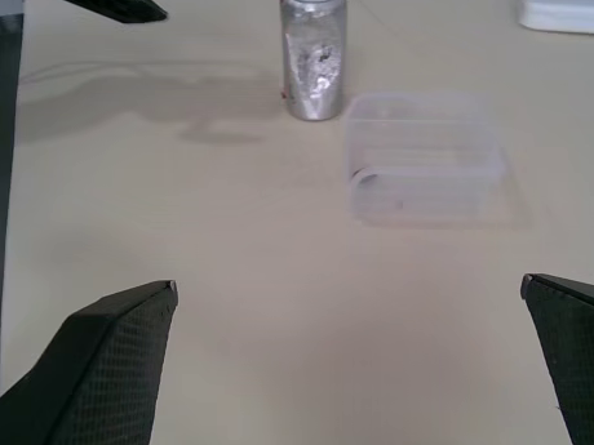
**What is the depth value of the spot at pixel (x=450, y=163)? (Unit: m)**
0.390 m.

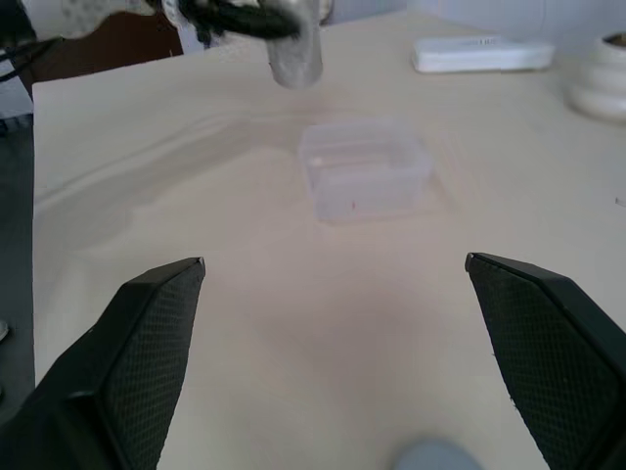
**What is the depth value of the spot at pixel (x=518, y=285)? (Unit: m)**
0.079 m.

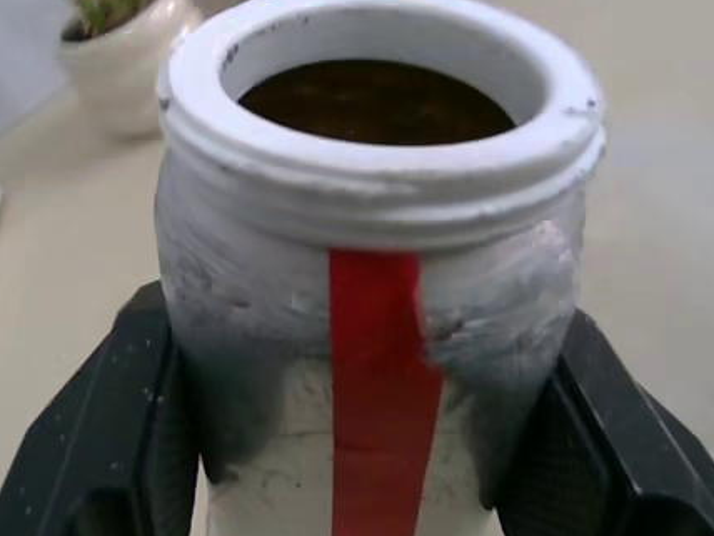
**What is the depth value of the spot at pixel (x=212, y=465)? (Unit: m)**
0.078 m.

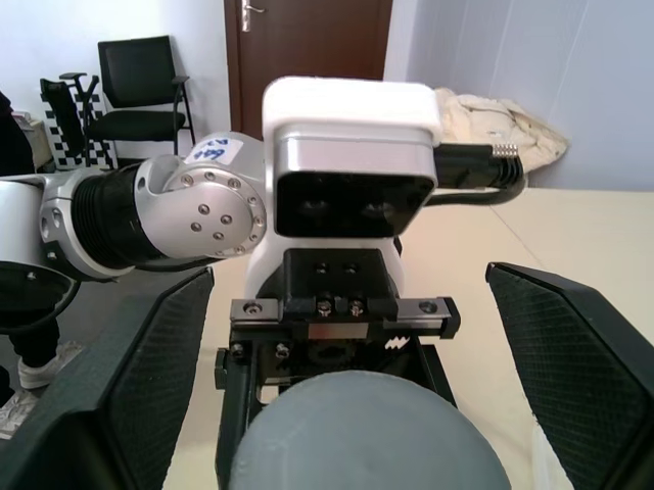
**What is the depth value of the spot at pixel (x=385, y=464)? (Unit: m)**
0.066 m.

